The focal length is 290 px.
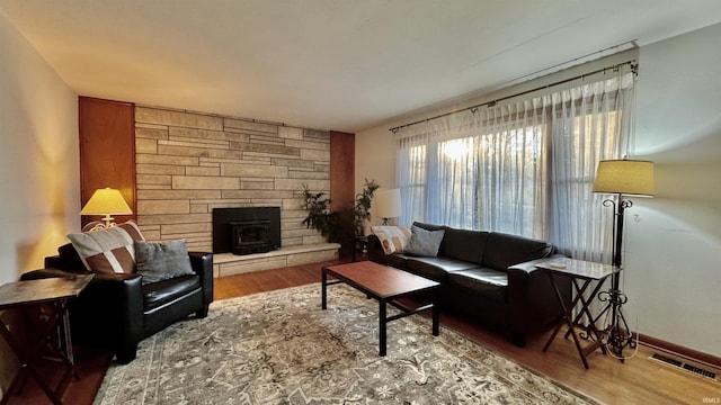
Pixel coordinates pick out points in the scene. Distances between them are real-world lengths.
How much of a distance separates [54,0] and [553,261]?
3998mm

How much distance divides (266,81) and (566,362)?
3657 millimetres

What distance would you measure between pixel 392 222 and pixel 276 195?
2074 millimetres

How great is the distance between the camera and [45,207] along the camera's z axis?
2.66m

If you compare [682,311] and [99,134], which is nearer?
[682,311]

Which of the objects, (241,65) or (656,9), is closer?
(656,9)

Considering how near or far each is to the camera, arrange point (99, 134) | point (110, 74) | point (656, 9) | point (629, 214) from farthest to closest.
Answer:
point (99, 134), point (110, 74), point (629, 214), point (656, 9)

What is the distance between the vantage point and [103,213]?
3117 millimetres

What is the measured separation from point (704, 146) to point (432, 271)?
7.48 ft

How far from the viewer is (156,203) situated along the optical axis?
417 centimetres

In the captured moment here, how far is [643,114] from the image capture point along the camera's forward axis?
240 cm

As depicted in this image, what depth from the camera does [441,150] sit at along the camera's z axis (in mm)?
4121

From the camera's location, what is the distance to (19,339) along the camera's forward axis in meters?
1.97

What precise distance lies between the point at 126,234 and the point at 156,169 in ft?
6.18

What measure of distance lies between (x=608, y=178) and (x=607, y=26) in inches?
42.6

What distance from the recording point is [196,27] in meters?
2.12

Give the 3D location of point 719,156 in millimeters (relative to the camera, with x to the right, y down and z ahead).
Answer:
(2525, -321, 2070)

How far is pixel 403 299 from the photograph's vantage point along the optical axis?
335cm

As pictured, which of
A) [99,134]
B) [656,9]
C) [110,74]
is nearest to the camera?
[656,9]

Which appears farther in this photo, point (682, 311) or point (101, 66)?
point (101, 66)

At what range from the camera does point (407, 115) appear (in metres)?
4.54

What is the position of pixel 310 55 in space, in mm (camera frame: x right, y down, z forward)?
(-435, -1275, 2551)

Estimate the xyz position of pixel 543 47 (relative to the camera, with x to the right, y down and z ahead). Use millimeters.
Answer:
(1500, -1269, 2410)
